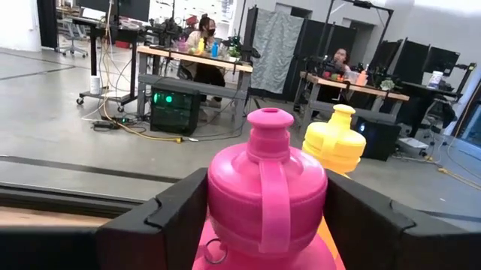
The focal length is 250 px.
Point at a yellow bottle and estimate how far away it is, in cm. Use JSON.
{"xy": [335, 142], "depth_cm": 18.5}
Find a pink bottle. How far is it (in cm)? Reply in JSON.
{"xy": [267, 187], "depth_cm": 7.9}
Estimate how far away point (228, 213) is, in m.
0.083
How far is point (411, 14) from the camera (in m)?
4.715
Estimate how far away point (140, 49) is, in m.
2.592
